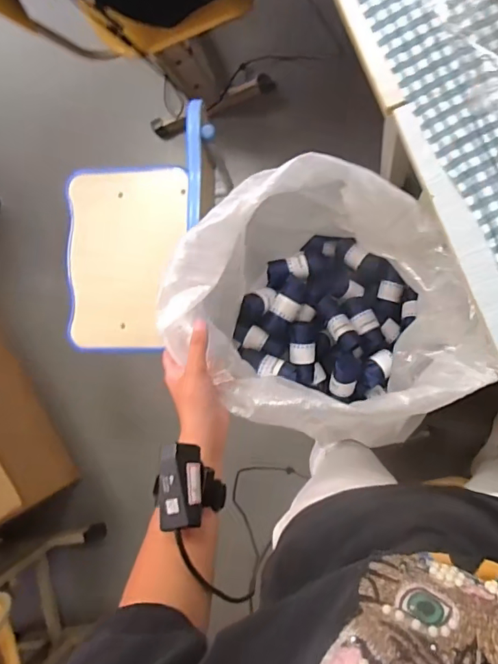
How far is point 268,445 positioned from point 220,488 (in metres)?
0.666

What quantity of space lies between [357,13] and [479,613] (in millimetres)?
640

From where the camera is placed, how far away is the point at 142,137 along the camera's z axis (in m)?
2.114

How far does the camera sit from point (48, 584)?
1484 millimetres

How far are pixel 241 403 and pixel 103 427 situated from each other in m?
1.199

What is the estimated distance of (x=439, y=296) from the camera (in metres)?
0.605

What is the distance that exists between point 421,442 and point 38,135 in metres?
1.658

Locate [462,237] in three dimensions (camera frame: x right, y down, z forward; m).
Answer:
(0.268, -0.120, 0.565)

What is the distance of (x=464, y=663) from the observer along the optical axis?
0.855ft

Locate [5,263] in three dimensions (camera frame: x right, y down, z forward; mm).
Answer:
(-720, -216, 1569)

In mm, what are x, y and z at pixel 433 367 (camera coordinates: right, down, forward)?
(263, 48, 647)

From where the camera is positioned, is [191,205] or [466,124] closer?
[466,124]

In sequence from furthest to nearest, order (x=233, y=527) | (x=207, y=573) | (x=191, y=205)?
(x=233, y=527) > (x=191, y=205) > (x=207, y=573)

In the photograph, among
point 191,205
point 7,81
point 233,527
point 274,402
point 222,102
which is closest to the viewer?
point 274,402

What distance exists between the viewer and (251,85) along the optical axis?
133.4cm

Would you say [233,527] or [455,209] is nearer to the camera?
[455,209]

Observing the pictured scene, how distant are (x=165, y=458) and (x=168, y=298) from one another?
7.25 inches

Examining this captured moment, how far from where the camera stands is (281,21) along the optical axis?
4.160 ft

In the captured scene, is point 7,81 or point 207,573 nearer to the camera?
point 207,573

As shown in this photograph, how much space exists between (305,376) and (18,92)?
4.924 ft

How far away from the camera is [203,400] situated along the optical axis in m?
0.495

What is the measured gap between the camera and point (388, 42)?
569 mm

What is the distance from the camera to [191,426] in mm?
487
